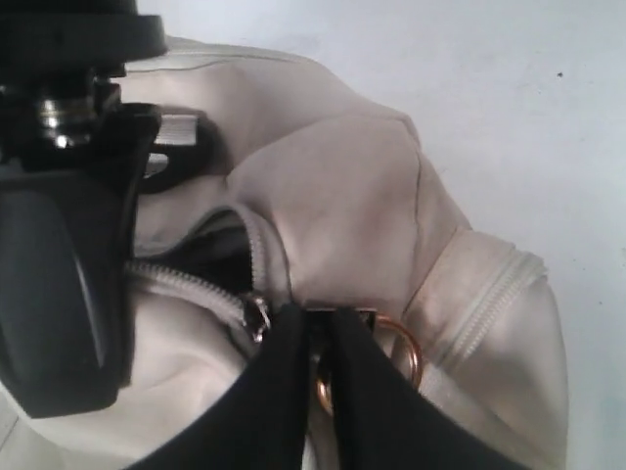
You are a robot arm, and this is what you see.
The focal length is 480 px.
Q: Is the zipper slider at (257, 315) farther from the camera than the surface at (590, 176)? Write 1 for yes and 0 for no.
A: 0
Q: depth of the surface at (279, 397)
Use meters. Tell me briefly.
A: The surface at (279, 397) is at a depth of 0.079 meters.
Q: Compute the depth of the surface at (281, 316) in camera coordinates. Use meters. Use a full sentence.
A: The range from the camera to the surface at (281, 316) is 0.109 meters.
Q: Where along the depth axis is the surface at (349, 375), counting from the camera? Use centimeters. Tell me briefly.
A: The surface at (349, 375) is at a depth of 8.9 centimeters.
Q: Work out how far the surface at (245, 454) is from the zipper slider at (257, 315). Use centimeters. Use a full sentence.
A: The actual distance between the surface at (245, 454) and the zipper slider at (257, 315) is close to 6.2 centimeters.
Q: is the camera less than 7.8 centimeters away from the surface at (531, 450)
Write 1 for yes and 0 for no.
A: 0
